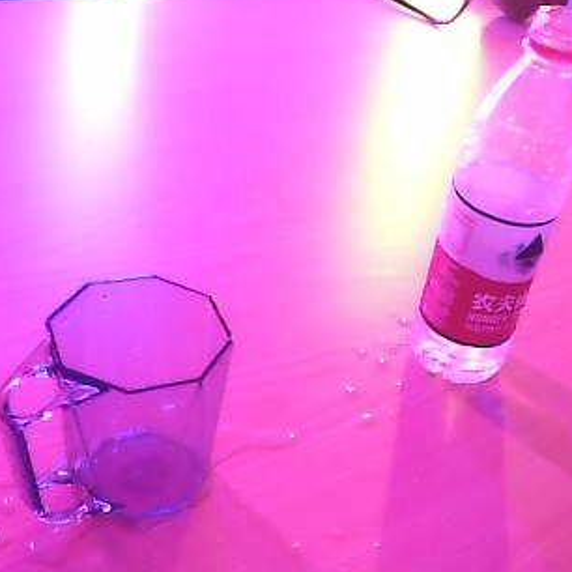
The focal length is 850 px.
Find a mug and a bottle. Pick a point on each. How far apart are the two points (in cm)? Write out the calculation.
Mug: pixel (109, 410), depth ≈ 36.7 cm
Bottle: pixel (520, 156), depth ≈ 45.9 cm
Offset in the image plane ≈ 23.5 cm
Depth offset = 45.9 - 36.7 = 9.2 cm
Distance = sqrt(offset in the image plane^2 + depth offset^2) = sqrt(23.5^2 + 9.2^2) = 25.2 cm
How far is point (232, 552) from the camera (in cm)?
43.2
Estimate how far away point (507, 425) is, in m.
0.54
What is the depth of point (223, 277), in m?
0.60
